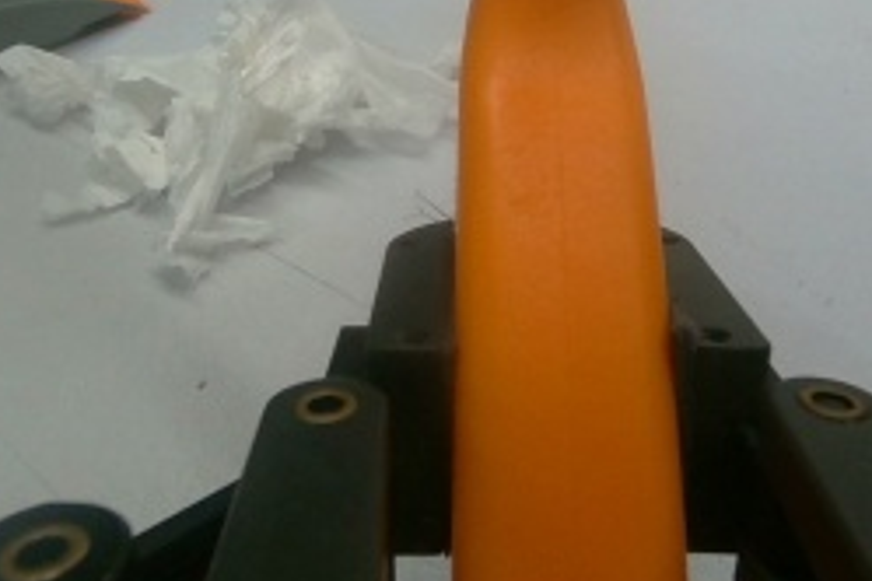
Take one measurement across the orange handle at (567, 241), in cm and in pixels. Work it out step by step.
Actual size ≈ 2.1 cm
Opposite edges: (460, 241), (660, 241)
Apparent size = 660 - 460 = 200 px
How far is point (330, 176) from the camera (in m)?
0.280
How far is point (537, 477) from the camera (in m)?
0.070
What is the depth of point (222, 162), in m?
0.260
